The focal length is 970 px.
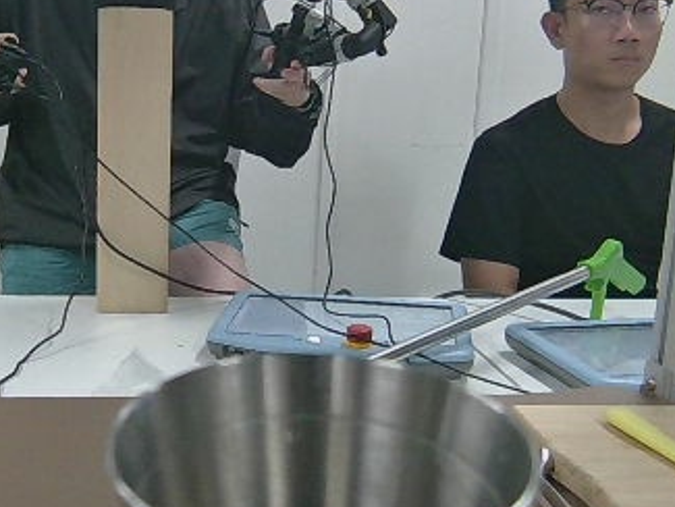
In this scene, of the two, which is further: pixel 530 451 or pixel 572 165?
pixel 572 165

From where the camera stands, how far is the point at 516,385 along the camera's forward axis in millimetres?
1071

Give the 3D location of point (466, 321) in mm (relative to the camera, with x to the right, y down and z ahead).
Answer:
(140, 74, 1085)

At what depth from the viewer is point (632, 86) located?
167.0cm

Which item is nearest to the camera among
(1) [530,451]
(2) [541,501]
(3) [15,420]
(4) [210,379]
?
(1) [530,451]

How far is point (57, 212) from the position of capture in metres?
1.575

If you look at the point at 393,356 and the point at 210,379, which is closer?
the point at 210,379

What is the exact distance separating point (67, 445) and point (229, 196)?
1.135 metres

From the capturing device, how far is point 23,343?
1105 mm

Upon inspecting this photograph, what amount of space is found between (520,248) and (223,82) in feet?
1.894

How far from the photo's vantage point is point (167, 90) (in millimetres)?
1217

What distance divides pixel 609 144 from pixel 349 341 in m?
0.825

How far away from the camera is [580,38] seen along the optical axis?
5.385 ft

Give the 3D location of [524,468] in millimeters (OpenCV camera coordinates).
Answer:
(45, 52, 242)

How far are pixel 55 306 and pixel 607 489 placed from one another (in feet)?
2.982

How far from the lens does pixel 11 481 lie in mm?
526

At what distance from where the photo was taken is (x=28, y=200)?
5.209 feet

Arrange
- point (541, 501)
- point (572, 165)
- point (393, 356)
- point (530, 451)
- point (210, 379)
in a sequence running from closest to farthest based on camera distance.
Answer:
point (530, 451), point (210, 379), point (541, 501), point (393, 356), point (572, 165)

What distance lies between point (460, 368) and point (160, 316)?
406 mm

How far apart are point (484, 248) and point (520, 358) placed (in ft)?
1.815

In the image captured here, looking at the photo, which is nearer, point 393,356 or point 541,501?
point 541,501

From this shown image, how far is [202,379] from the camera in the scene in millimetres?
275

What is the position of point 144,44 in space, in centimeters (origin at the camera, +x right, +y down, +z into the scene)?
(-24.4, -26.5, 120.0)
